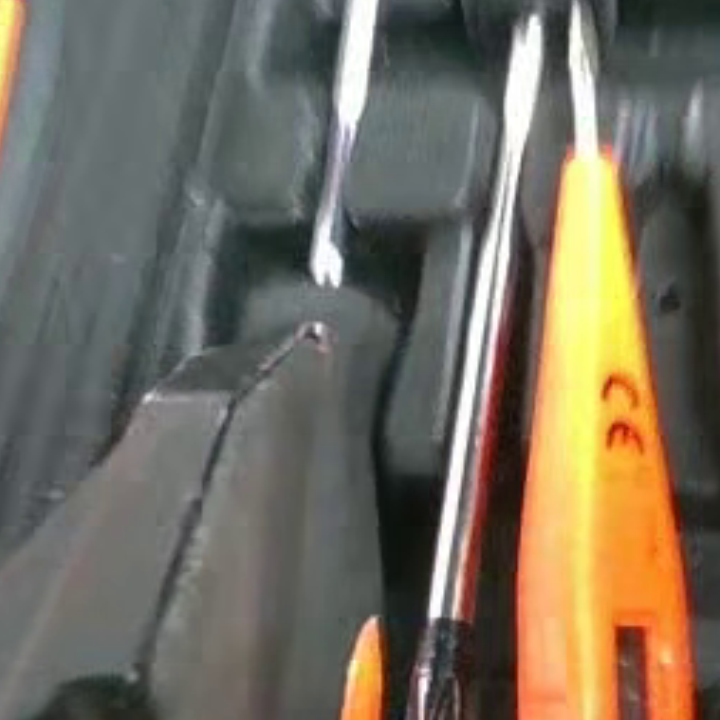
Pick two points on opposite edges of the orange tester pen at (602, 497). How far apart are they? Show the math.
Actual span: about 1.5 cm
Opposite edges: (521, 500), (672, 496)
Span in the image = sqrt((672 - 521)^2 + (500 - 496)^2) = 151 px
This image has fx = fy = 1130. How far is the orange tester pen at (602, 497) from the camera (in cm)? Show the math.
Distance = focal length * actual span / span in the image = 1130 * 1.5 / 151 = 11.2 cm
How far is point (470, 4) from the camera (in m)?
0.151
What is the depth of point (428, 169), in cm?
14.0
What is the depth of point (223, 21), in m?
0.154
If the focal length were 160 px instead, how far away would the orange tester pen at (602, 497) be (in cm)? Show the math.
Distance = focal length * actual span / span in the image = 160 * 1.5 / 151 = 1.6 cm
